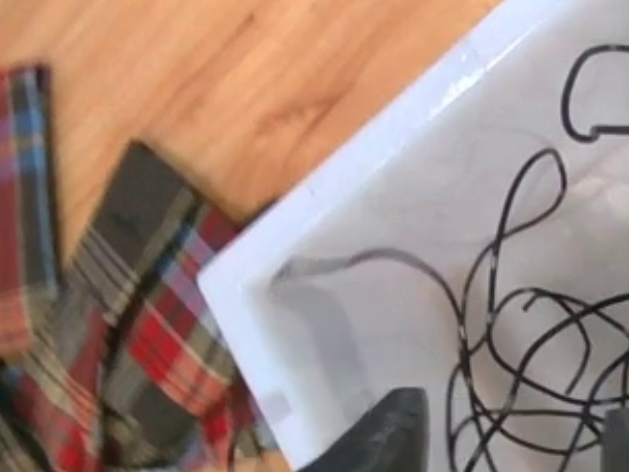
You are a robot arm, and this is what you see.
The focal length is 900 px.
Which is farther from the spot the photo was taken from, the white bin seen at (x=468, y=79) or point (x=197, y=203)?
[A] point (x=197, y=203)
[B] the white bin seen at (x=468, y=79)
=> A
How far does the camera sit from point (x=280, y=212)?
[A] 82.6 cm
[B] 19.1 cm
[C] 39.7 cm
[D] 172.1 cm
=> B
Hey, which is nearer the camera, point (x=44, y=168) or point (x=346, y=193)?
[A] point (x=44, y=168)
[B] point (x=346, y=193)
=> B
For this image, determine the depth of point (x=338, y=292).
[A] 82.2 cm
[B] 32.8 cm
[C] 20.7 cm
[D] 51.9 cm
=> C
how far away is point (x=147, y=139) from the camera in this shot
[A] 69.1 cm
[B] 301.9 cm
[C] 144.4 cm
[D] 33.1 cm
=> D
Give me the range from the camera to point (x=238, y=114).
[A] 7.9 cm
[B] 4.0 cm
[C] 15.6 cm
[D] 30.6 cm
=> D
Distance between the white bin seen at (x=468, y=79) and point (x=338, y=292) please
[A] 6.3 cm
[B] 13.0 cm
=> A
